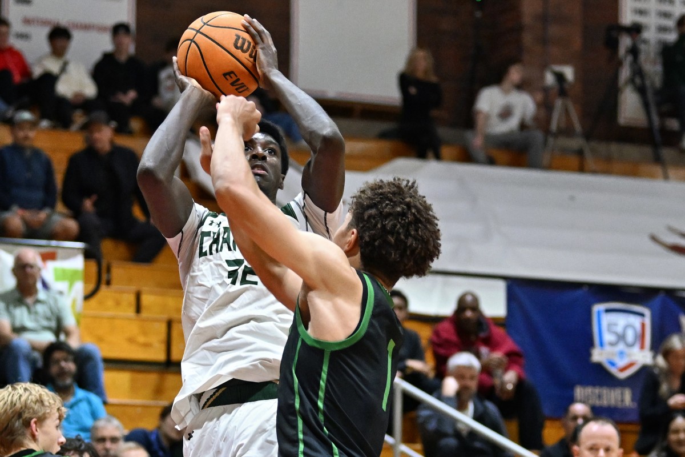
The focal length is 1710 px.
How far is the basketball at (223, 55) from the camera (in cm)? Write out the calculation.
Opposite edges: (218, 11), (218, 98)
True size ≈ 28.9 cm
Apparent size = 98 − 11 = 87 px
Depth = focal length × true size / apparent size = 1710 × 28.9 / 87 = 568.0 cm
